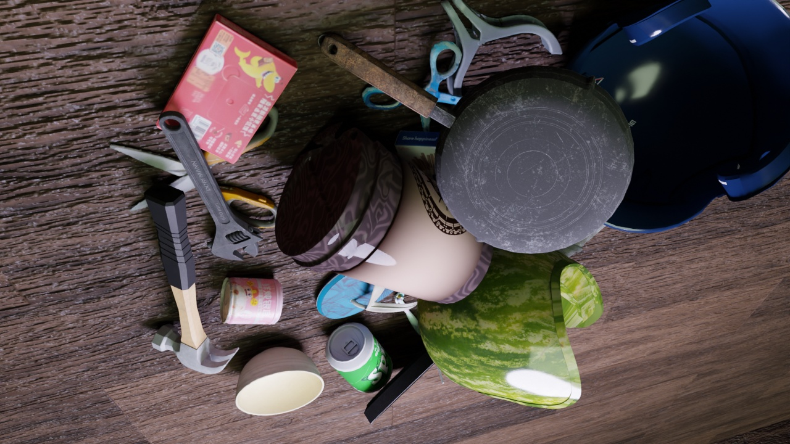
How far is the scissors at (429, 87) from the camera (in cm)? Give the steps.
Edge pixels: (367, 107), (459, 48)
Actual size across the line of sight ≈ 12.3 cm
Size in pixels = √((459 - 367)² + (107 - 48)²) = 109 px
Focal length ≈ 570 px
Distance from the camera = focal length · actual size / size in pixels = 570 · 12.3 / 109 = 64.3 cm
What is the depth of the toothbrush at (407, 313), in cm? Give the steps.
Edge pixels: (394, 297), (419, 332)
Actual size across the line of sight ≈ 7.9 cm
Size in pixels = √((419 - 394)² + (332 - 297)²) = 43 px
Distance from the camera = focal length · actual size / size in pixels = 570 · 7.9 / 43 = 104.7 cm
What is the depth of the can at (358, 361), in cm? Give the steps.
Edge pixels: (333, 330), (386, 383)
Actual size across the line of sight ≈ 13.3 cm
Size in pixels = √((386 - 333)² + (383 - 330)²) = 75 px
Distance from the camera = focal length · actual size / size in pixels = 570 · 13.3 / 75 = 101.1 cm
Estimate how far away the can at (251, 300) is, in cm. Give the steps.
Edge pixels: (220, 302), (282, 302)
Actual size across the line of sight ≈ 9.1 cm
Size in pixels = 282 - 220 = 62 px
Distance from the camera = focal length · actual size / size in pixels = 570 · 9.1 / 62 = 83.7 cm
